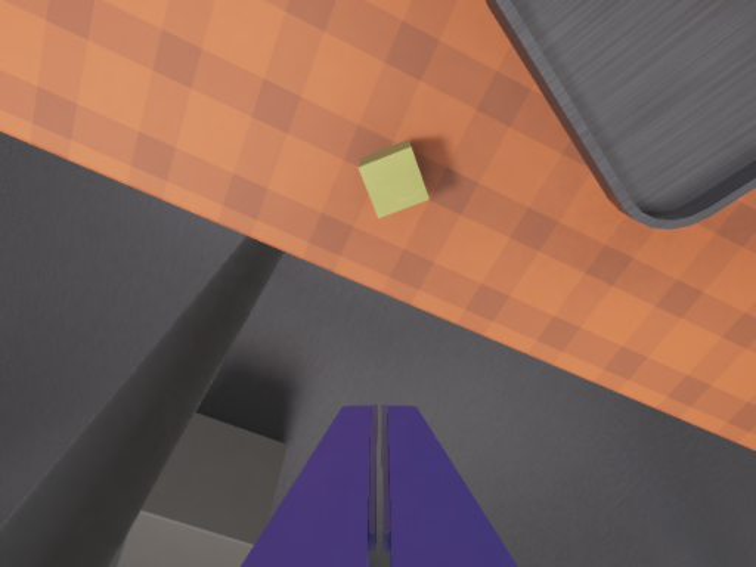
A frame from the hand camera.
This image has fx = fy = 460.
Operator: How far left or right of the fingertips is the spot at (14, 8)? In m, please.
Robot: Left by 0.139 m
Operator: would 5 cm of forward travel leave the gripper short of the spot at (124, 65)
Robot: Yes
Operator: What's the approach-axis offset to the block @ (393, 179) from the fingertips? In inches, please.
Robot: About 3.8 in
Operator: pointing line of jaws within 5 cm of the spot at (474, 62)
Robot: No
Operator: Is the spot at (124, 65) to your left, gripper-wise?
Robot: Yes
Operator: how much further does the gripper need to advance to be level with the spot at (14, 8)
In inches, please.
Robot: About 4.7 in
